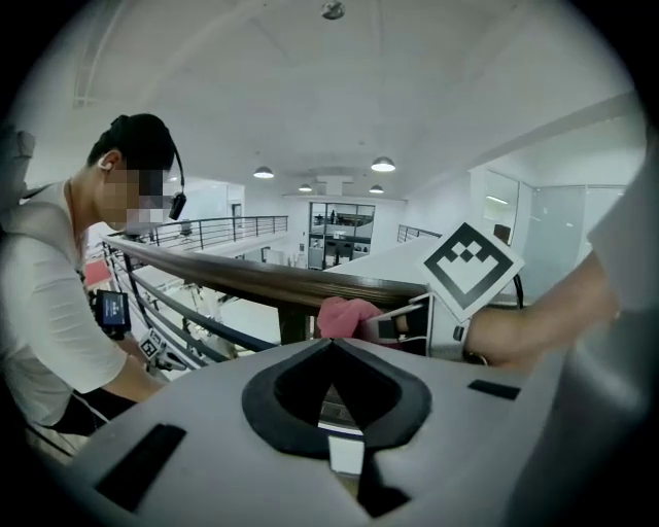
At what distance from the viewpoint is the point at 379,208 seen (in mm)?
8155

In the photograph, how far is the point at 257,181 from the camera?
6.398m

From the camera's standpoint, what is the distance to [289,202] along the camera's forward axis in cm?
926.0

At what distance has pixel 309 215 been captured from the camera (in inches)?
368.05

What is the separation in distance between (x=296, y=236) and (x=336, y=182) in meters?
4.462

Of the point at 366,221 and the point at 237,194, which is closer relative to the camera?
the point at 237,194

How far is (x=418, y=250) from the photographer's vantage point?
168.0cm

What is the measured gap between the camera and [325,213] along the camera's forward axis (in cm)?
935.0

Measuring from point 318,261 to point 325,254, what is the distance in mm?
689

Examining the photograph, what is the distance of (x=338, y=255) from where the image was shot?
32.120 feet

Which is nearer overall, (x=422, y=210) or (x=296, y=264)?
(x=422, y=210)

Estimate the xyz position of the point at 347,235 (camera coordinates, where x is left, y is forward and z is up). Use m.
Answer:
(-0.815, 9.374, 1.813)

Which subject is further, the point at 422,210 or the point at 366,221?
the point at 366,221

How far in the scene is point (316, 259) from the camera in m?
10.155

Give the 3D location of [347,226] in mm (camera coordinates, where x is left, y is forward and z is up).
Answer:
(-809, 9265, 2300)

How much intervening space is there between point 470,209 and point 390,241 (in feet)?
20.223

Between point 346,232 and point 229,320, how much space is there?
782.4cm

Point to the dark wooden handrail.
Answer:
[256, 280]
